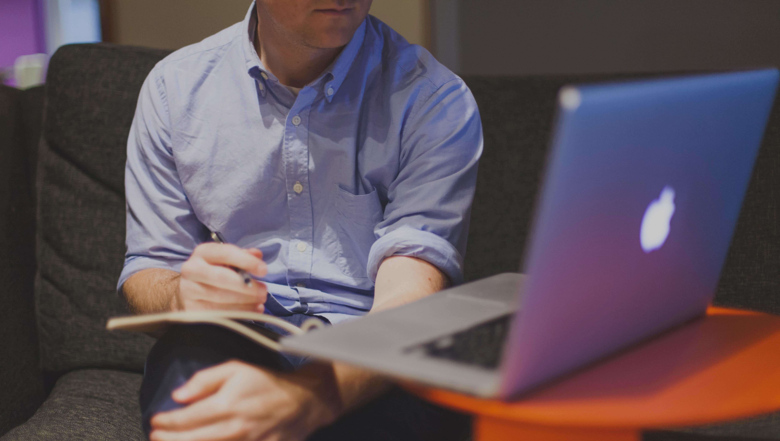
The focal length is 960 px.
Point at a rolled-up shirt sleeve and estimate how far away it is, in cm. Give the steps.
Location: (156, 191)
Endpoints: (150, 74), (161, 267)
Span in the image = sqrt((161 - 150)**2 + (267 - 74)**2) = 193 px
Physical span ~ 30.9 cm
Depth = focal length * physical span / span in the image = 960 * 30.9 / 193 = 153.7 cm
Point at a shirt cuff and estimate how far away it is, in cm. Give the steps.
Location: (418, 250)
Endpoints: (371, 245), (462, 258)
Span in the image = sqrt((462 - 371)**2 + (258 - 245)**2) = 92 px
Physical span ~ 12.8 cm
Depth = focal length * physical span / span in the image = 960 * 12.8 / 92 = 133.6 cm
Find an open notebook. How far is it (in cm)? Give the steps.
Location: (213, 319)
Endpoints: (108, 320), (322, 326)
Span in the image = sqrt((322 - 108)**2 + (326 - 320)**2) = 214 px
Physical span ~ 23.6 cm
Depth = focal length * physical span / span in the image = 960 * 23.6 / 214 = 105.9 cm
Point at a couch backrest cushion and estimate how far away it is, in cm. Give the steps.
Location: (87, 205)
Endpoints: (79, 366), (93, 46)
Span in the image = sqrt((93 - 79)**2 + (366 - 46)**2) = 320 px
Physical span ~ 59.2 cm
Depth = focal length * physical span / span in the image = 960 * 59.2 / 320 = 177.6 cm
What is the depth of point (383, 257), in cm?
136.0
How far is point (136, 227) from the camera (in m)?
1.518
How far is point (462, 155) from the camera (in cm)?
141.4
